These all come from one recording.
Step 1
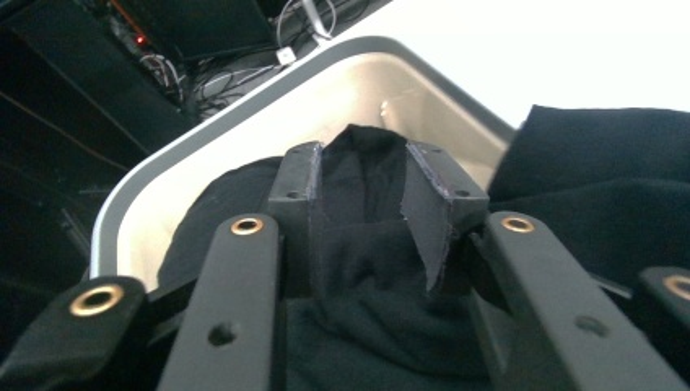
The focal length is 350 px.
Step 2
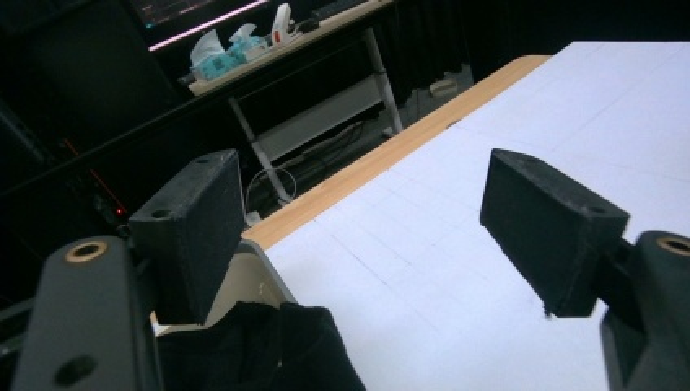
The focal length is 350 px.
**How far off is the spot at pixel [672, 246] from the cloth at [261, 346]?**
277mm

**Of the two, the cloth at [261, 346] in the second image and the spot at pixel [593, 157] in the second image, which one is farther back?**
the spot at pixel [593, 157] in the second image

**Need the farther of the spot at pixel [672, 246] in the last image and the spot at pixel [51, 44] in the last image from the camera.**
the spot at pixel [51, 44] in the last image

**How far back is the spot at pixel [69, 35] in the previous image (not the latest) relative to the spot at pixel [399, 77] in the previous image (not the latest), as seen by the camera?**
840mm

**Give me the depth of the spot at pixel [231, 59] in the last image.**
1191mm

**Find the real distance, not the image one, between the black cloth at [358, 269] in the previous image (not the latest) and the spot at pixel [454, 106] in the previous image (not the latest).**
92mm

